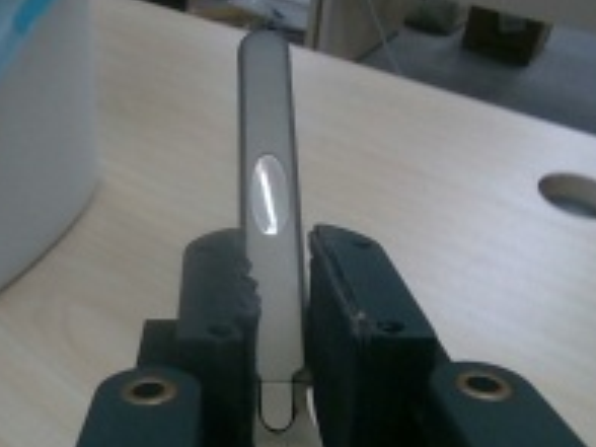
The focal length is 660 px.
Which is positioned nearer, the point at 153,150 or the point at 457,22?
the point at 153,150

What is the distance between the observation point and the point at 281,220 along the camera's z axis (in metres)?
0.107

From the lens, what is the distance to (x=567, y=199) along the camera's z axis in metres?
0.441

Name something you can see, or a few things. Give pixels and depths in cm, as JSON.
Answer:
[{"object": "slim metal strip", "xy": [269, 196], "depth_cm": 11.1}]

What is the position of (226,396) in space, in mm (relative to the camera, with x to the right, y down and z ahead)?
(-8, 20, 76)

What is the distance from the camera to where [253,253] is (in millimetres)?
102

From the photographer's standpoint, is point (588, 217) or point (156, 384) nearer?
point (156, 384)

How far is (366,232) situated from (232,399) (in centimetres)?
30.3

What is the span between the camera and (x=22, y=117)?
27.6 centimetres

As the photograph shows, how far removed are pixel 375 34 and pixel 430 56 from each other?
0.192 meters

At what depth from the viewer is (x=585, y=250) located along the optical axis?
0.383 metres

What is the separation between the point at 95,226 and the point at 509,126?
297 mm

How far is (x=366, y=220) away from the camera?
384 mm

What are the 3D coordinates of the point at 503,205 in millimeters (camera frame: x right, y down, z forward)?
(120, -11, 410)

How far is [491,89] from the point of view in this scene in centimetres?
197.5

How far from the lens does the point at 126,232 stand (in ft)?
1.157

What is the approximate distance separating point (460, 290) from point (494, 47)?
196.2cm

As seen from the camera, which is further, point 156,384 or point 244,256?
point 244,256
